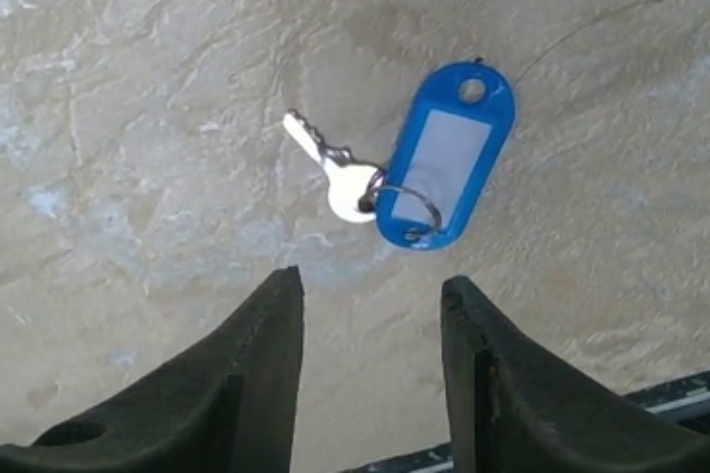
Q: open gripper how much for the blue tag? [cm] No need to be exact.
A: Roughly 2 cm.
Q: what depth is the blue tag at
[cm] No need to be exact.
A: Roughly 16 cm.
